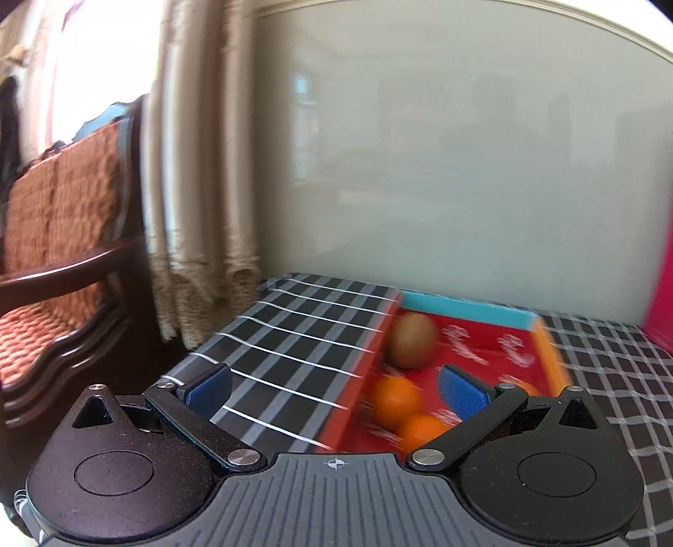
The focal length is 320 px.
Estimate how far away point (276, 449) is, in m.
0.215
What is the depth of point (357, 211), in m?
0.539
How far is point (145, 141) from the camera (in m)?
0.434
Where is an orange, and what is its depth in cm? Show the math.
Position in the image: (396, 397)
Endpoints: (372, 415), (414, 384)
Size in pixels = √((414 - 372)² + (415 - 384)²) = 52 px
True size ≈ 3.9 cm
Distance = focal length · true size / size in pixels = 320 · 3.9 / 52 = 24.0 cm
